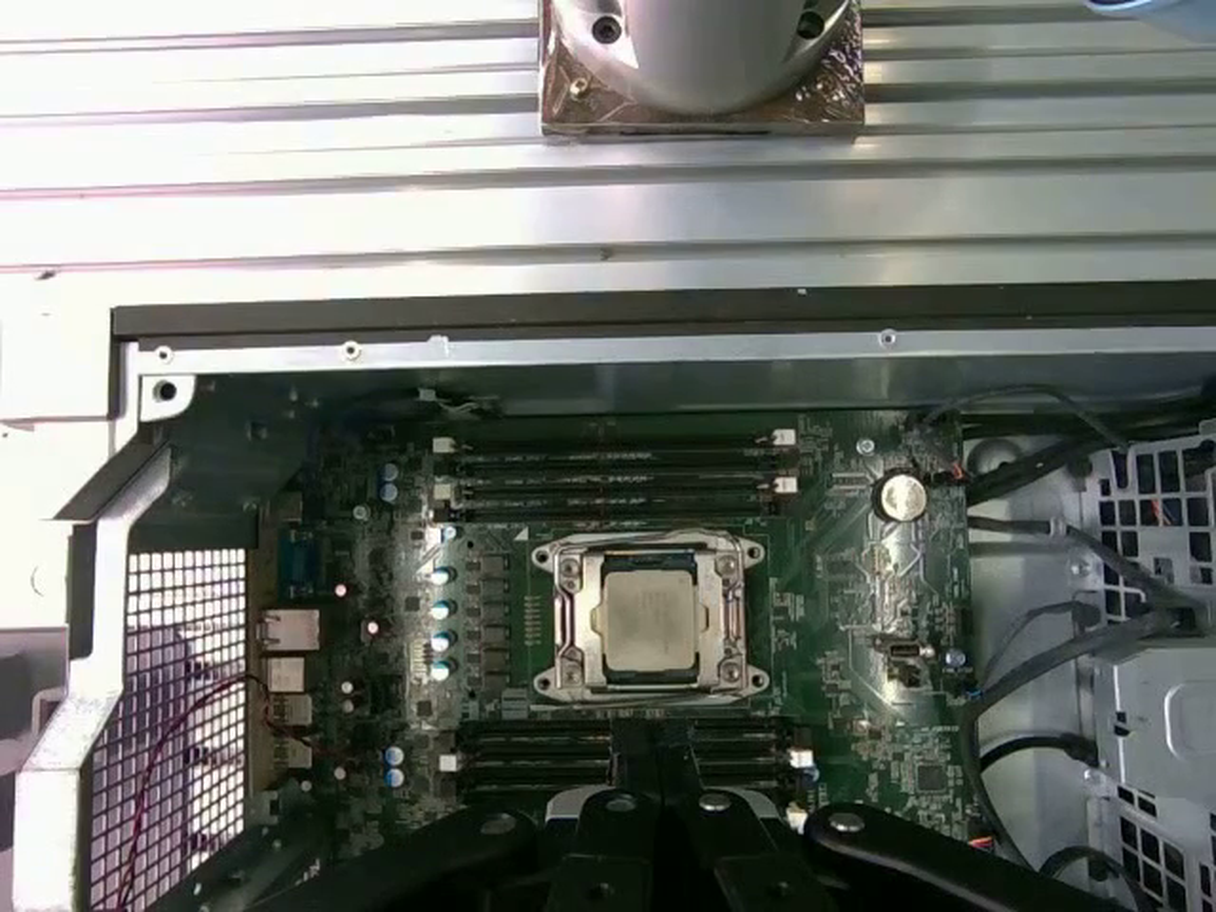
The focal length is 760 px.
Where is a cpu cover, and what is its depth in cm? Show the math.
Location: (567, 629)
Endpoints: (555, 616), (745, 616)
Size in the image = 745 − 555 = 190 px
True size ≈ 8.3 cm
Depth = focal length × true size ÷ size in the image = 760 × 8.3 ÷ 190 = 33.2 cm
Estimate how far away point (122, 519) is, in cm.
20.9
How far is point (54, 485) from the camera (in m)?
0.199
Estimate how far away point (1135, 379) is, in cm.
28.2
